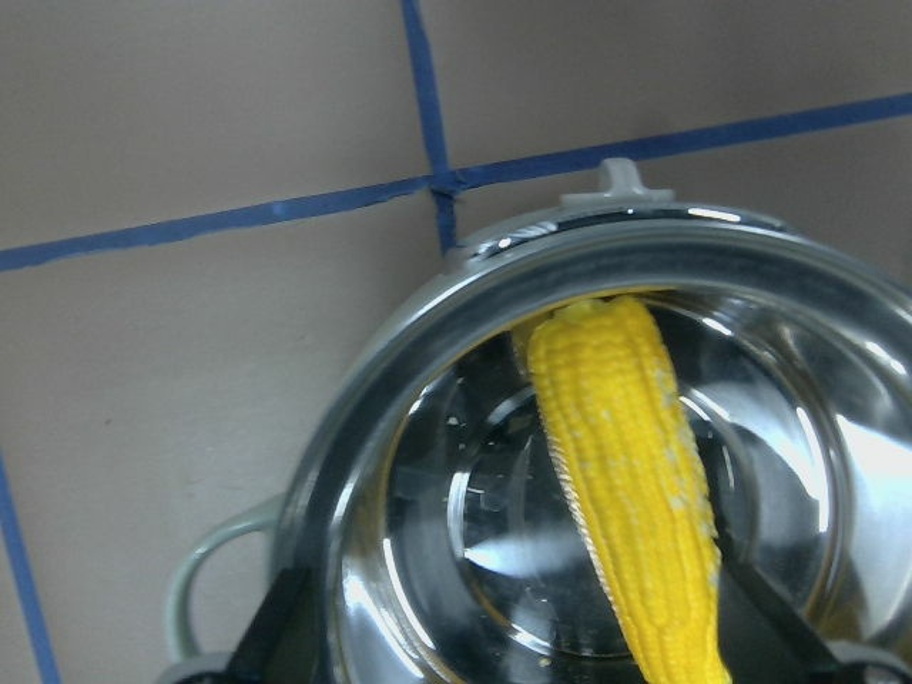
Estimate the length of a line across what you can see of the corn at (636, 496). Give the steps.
Real span: about 5.0 cm
Endpoints: (574, 515), (704, 476)
Span in pixels = sqrt((704 - 574)^2 + (515 - 476)^2) = 136 px
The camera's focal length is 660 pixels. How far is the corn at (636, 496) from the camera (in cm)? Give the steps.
Depth = focal length * real span / span in pixels = 660 * 5.0 / 136 = 24.3 cm
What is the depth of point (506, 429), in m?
0.271
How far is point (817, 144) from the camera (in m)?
0.317
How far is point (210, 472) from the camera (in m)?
0.339
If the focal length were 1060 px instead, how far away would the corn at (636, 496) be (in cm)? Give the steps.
Depth = focal length * real span / span in pixels = 1060 * 5.0 / 136 = 39.0 cm
